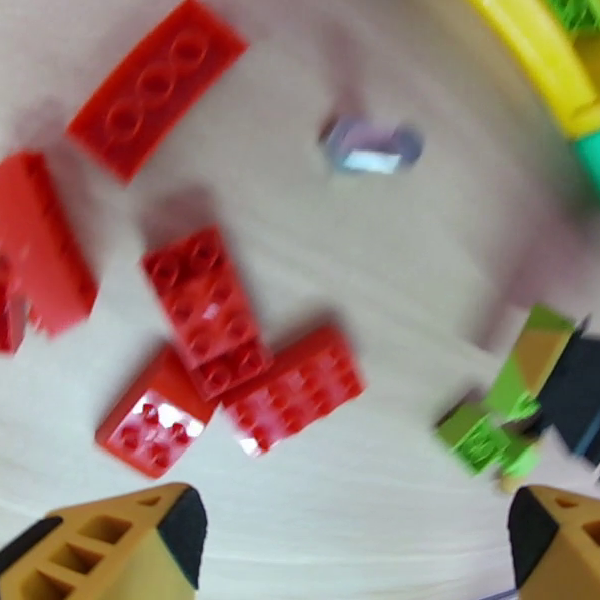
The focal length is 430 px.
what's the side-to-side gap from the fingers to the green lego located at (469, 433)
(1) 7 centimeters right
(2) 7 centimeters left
(1) 7 centimeters right
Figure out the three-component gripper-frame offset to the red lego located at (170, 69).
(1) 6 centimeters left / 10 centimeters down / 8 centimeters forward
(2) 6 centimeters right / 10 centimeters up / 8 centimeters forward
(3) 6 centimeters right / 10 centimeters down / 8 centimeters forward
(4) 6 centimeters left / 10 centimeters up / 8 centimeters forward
(4) 6 centimeters left / 10 centimeters up / 8 centimeters forward
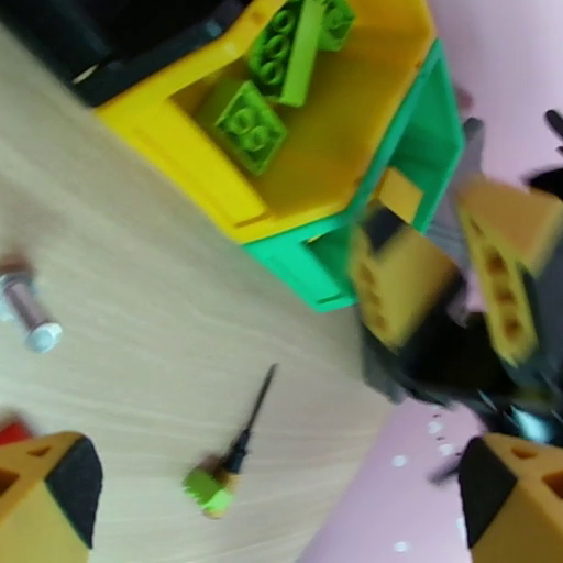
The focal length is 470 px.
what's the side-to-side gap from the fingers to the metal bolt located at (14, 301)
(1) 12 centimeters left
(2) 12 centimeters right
(1) 12 centimeters left
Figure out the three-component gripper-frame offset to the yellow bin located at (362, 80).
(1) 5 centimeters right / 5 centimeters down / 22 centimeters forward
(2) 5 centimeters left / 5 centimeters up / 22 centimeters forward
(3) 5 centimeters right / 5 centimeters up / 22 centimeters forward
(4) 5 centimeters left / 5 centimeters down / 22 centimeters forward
(3) 5 centimeters right / 5 centimeters up / 22 centimeters forward
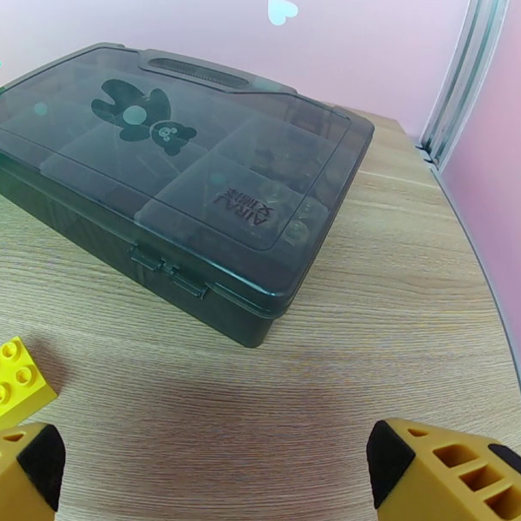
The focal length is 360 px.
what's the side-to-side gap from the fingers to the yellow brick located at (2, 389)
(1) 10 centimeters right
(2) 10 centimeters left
(2) 10 centimeters left
